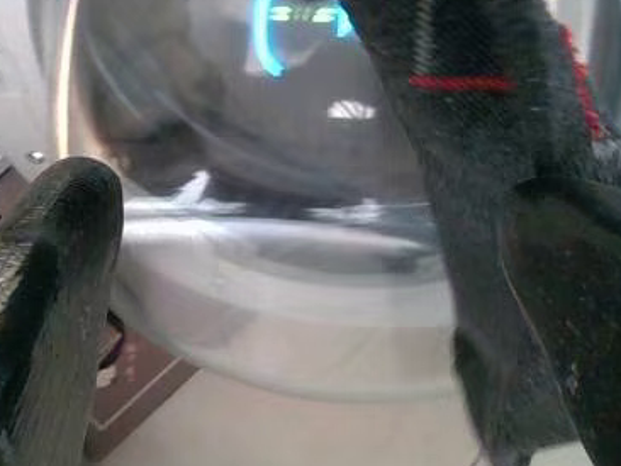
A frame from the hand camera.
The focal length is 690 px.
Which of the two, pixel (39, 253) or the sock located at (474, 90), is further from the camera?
the sock located at (474, 90)

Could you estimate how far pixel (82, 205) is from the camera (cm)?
approx. 8.1cm

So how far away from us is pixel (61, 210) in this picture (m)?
approx. 0.075m

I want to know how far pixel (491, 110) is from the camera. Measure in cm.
approx. 9.7cm

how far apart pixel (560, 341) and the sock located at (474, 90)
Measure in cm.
approx. 3.4cm

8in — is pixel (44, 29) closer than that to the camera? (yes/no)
no

